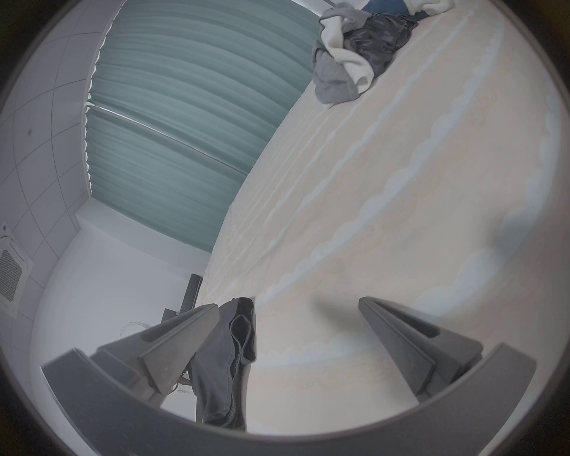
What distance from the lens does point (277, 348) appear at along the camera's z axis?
12.8cm

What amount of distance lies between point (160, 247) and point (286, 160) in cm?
257.7

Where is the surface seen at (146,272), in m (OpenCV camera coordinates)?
(-2.063, 0.657, 1.768)

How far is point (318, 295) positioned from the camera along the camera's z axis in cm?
11.8

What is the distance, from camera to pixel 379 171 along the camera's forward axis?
0.358 ft

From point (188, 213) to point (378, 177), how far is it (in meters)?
2.309

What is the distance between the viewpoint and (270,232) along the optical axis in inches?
10.21

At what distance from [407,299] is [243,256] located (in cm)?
32.0

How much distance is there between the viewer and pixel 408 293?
63mm

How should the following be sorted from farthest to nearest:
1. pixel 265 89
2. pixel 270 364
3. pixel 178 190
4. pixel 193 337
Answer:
pixel 178 190
pixel 265 89
pixel 270 364
pixel 193 337

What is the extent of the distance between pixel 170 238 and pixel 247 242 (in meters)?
2.566

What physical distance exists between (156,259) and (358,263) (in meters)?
2.695

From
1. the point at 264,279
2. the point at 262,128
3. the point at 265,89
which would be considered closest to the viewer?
the point at 264,279

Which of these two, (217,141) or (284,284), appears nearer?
(284,284)

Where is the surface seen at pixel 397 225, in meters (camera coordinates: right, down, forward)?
(0.071, -0.002, 0.084)

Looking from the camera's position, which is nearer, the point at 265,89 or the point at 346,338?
the point at 346,338

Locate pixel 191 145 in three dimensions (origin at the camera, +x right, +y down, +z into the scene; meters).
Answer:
(-0.977, -0.866, 1.338)

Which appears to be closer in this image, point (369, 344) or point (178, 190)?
point (369, 344)

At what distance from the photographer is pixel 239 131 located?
1.310 m

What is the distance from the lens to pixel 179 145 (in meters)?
1.314

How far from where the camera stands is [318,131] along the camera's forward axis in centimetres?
26.3

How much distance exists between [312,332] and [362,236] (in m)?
0.083

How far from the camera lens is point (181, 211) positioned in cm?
189.0
